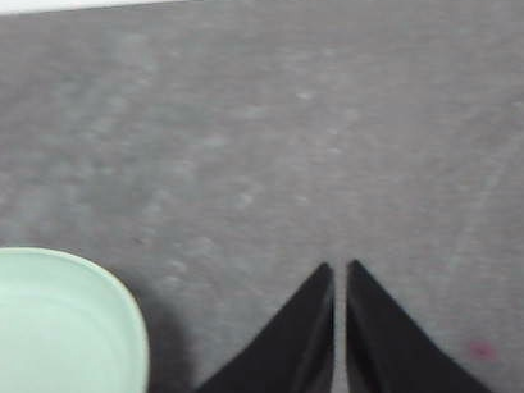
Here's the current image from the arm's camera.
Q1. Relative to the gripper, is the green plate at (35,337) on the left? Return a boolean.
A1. True

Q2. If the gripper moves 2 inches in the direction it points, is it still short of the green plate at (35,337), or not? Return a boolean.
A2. True

